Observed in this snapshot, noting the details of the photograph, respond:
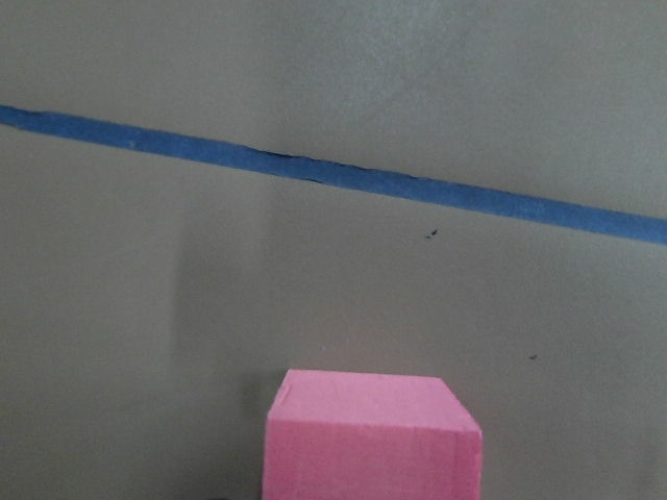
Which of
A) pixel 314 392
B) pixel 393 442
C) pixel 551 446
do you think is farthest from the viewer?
pixel 551 446

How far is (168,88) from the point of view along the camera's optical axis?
0.200m

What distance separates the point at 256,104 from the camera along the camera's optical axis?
19.9 cm

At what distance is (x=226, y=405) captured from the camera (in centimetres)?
19.7

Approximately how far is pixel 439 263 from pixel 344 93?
8.0 centimetres

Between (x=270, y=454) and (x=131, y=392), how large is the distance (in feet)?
0.295

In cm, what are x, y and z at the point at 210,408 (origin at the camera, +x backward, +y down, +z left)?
(-19.8, 6.6, 5.1)

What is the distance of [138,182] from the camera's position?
200mm

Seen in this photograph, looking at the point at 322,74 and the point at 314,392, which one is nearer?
the point at 314,392

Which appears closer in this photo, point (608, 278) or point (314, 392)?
point (314, 392)

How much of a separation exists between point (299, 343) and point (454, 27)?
0.145 metres

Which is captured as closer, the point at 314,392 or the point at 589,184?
the point at 314,392

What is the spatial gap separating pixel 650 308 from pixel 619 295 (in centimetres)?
1.4

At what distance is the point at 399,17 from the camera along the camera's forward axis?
199mm

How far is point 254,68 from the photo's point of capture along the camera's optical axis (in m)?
0.200

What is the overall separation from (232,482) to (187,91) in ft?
0.533

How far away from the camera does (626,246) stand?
7.72 inches

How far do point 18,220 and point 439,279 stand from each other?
0.176 meters

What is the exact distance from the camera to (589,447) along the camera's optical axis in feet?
0.640

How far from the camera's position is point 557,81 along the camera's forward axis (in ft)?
0.648

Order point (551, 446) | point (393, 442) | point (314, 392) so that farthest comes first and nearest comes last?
point (551, 446) > point (314, 392) > point (393, 442)

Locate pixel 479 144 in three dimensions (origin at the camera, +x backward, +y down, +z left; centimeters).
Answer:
(-19.8, -4.3, -5.9)

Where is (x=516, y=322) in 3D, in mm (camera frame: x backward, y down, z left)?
(-196, 30, -74)
